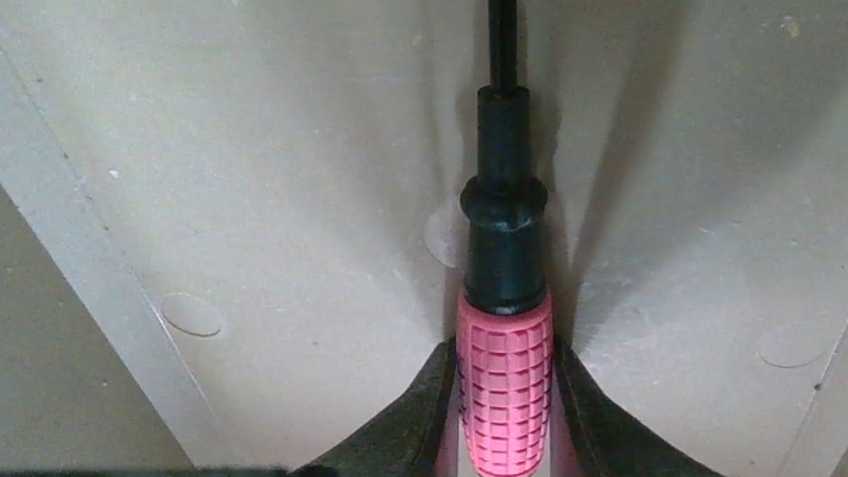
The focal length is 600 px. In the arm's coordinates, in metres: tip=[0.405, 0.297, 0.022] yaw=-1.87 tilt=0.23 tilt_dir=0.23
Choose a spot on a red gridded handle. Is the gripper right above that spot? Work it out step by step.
Red gridded handle: pixel (504, 385)
Going straight down, the gripper lands at: (507, 354)
Gap right in the picture: about 0.001 m
Gap up in the picture: about 0.010 m, after correcting for the viewing angle (in raw pixels, the point is below the landing spot)
Picture right, in the arm's axes = (cos(yaw), sin(yaw)) = (cos(-1.87), sin(-1.87)) = (-0.295, -0.956)
Picture up, in the arm's axes = (-sin(yaw), cos(yaw)) = (0.956, -0.295)
Move = gap right * picture right + gap up * picture up = 0.001 * (-0.295, -0.956) + 0.010 * (0.956, -0.295) = (0.009, -0.004) m
Goal = tip + move = (0.405, 0.297) + (0.009, -0.004) = (0.414, 0.293) m
Length of the move = sqrt(0.009^2 + (-0.004)^2) = 0.010 m
Lined up (within 0.02 m)? 0.010 < 0.02, so yes
